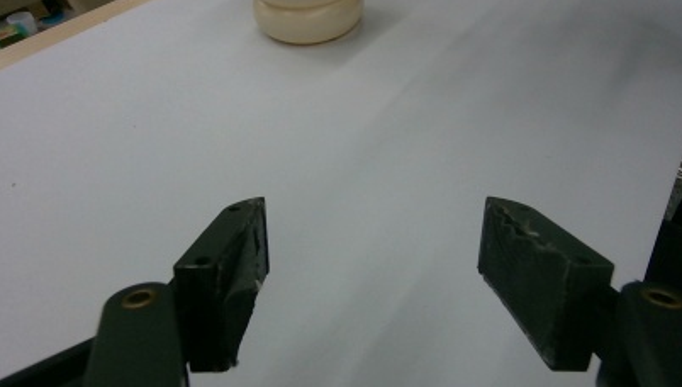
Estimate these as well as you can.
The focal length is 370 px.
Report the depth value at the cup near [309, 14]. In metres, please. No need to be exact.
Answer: 0.31 m
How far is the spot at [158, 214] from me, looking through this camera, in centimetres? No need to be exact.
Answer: 22 cm
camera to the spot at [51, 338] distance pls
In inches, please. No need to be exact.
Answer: 7 in
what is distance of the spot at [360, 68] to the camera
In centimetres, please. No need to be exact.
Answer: 31 cm
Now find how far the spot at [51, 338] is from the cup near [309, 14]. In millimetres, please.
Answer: 277 mm
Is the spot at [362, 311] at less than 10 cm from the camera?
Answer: no
